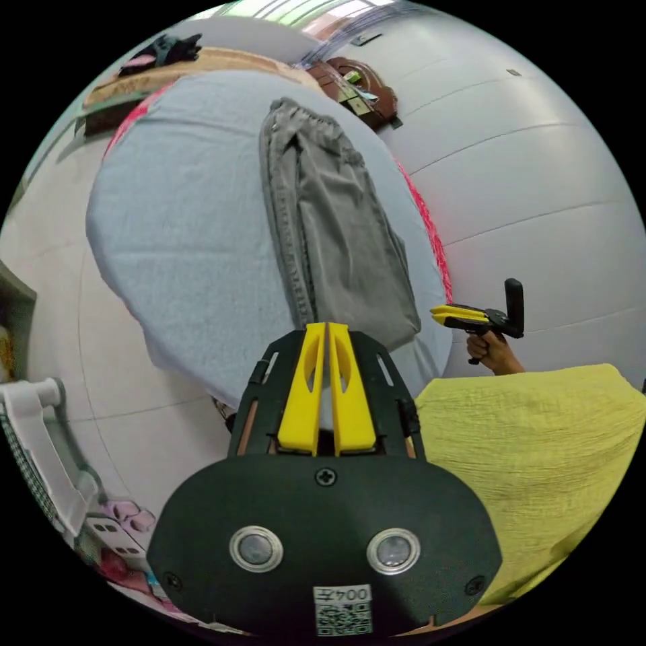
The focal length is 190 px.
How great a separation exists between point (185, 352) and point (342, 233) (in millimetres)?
370

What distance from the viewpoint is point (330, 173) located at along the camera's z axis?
389 mm

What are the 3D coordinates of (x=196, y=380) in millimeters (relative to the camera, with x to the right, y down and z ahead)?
(-154, 61, 192)

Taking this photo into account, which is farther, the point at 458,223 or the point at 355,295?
the point at 458,223

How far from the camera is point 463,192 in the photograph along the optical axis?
98.0cm

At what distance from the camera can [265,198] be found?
282mm

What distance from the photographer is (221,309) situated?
22.5 cm

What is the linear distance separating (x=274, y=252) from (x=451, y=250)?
1.47 metres

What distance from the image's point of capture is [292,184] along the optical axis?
291 millimetres

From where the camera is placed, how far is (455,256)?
118.5cm

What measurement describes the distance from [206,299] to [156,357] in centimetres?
9.5

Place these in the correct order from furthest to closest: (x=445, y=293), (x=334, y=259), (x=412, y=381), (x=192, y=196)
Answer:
(x=445, y=293) > (x=412, y=381) > (x=334, y=259) > (x=192, y=196)

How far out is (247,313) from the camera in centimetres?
24.8

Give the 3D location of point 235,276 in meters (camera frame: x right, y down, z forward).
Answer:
(-0.126, -0.075, 0.242)

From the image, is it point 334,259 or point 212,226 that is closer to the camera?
point 212,226

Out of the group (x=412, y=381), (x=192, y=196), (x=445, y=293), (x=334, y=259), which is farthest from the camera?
(x=445, y=293)

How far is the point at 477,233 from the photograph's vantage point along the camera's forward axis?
101.4 centimetres

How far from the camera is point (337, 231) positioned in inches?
14.90

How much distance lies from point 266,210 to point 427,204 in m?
1.55

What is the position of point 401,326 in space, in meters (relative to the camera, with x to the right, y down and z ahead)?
(0.208, -0.008, 0.494)

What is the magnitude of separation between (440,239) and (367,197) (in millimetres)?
1146

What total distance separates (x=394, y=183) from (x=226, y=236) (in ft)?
3.26

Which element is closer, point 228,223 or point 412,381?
point 228,223
